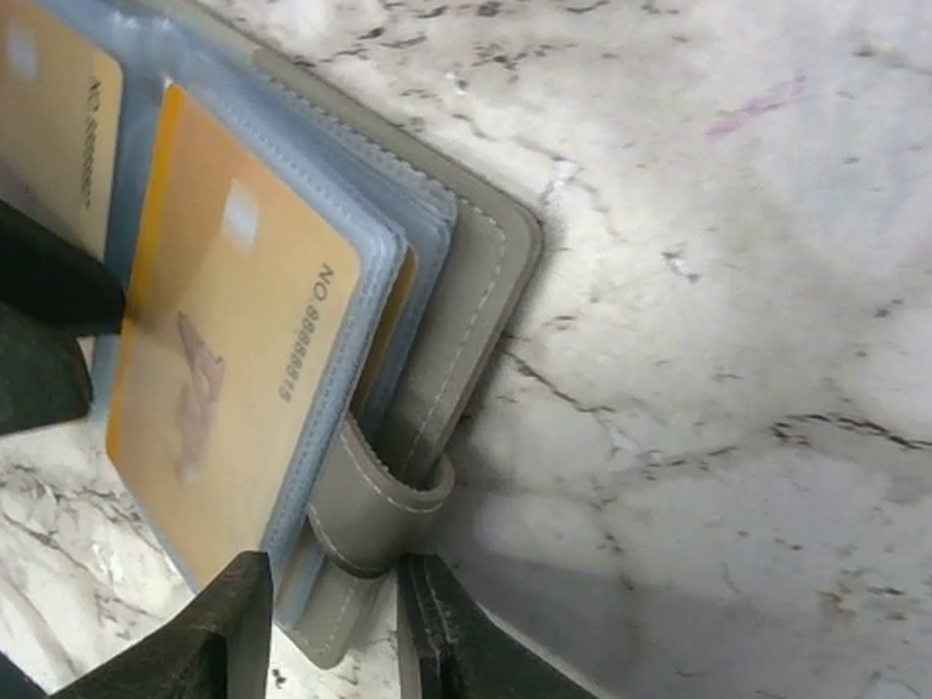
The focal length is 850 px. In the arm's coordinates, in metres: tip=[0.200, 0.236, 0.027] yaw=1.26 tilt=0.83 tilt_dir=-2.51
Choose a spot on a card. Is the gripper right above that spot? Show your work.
Card: at (245, 264)
Where the gripper would land: (336, 568)
Gap right in the image ≈ -0.016 m
Gap up in the image ≈ 0.052 m
Image right, in the arm's axes = (cos(yaw), sin(yaw)) = (cos(1.26), sin(1.26)) = (0.306, 0.952)
Image up, in the arm's axes = (-sin(yaw), cos(yaw)) = (-0.952, 0.306)
Move = gap right * image right + gap up * image up = -0.016 * (0.306, 0.952) + 0.052 * (-0.952, 0.306) = (-0.054, 0.001) m
New position = tip + move = (0.200, 0.236) + (-0.054, 0.001) = (0.146, 0.237) m
Distance to move = sqrt((-0.054)^2 + 0.001^2) = 0.054 m
Lined up (within 0.02 m)? 0.054 >= 0.02, so no
